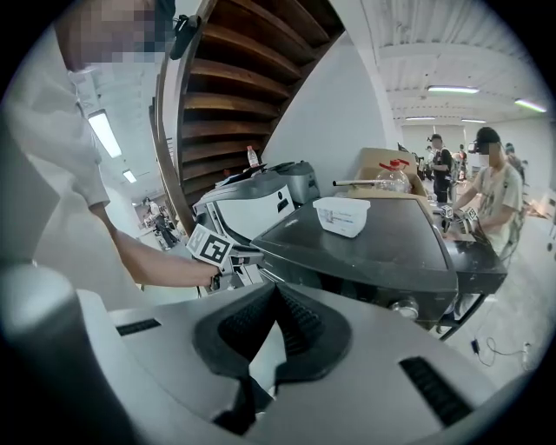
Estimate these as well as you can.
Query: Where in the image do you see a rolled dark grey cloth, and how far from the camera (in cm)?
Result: I can't find the rolled dark grey cloth in this picture.
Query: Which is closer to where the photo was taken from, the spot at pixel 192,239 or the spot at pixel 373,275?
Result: the spot at pixel 373,275
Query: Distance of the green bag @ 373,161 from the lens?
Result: This photo doesn't show any green bag.
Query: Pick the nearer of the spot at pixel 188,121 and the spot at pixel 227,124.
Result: the spot at pixel 188,121
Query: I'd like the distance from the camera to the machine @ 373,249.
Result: 28.5cm
